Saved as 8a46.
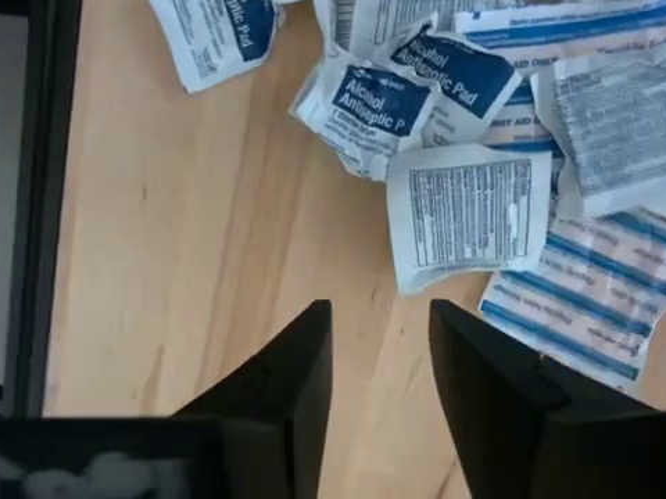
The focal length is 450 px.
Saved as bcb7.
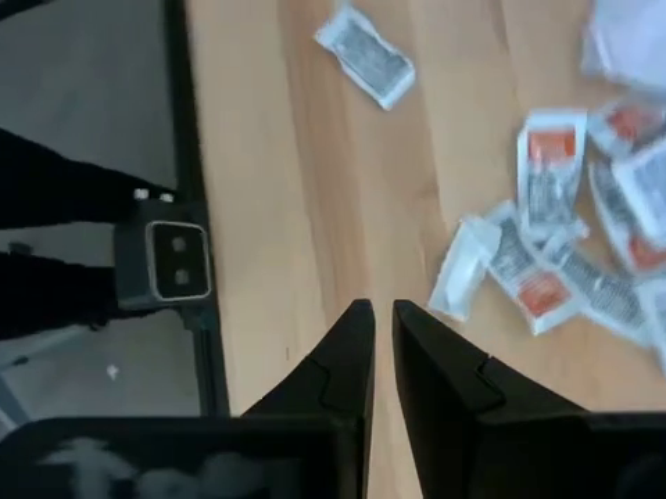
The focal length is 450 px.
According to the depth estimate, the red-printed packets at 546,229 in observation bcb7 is 223 millimeters from the camera.
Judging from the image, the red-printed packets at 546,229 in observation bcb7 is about 68 millimeters long.
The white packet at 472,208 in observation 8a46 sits 148 millimeters from the camera.
